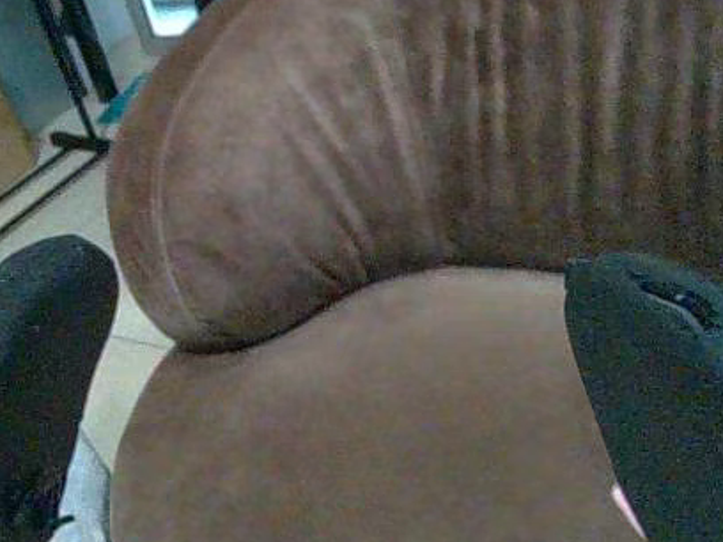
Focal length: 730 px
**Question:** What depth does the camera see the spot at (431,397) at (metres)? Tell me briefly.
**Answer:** Relative to the camera, the spot at (431,397) sits at a depth of 0.613 m.

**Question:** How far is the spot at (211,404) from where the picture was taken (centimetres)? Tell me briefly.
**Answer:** The range from the camera to the spot at (211,404) is 65.8 cm.

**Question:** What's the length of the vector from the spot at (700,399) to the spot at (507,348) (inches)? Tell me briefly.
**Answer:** The spot at (700,399) and the spot at (507,348) sit about 23.3 in from each other.

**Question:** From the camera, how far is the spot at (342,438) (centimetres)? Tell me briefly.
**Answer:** The spot at (342,438) sits 58.8 cm from the camera.

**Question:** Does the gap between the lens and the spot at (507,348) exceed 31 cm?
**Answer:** Yes.

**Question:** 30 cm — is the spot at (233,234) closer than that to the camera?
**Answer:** No.

